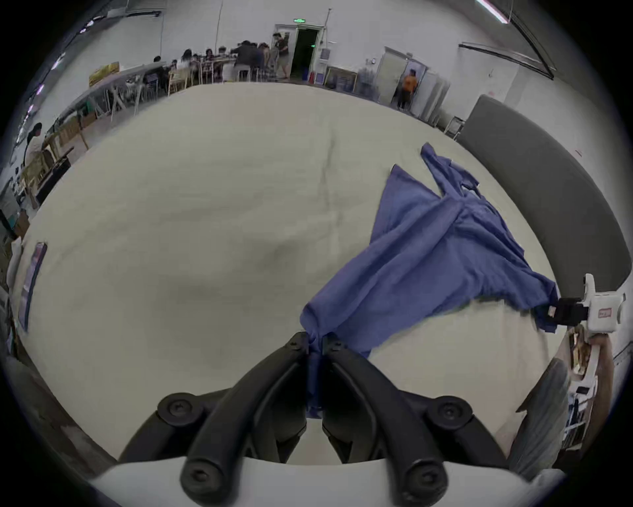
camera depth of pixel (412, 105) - 4.79 meters.
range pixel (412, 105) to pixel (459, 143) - 6.39 meters.
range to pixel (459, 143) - 0.99 meters.
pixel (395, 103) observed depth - 5.28 meters.
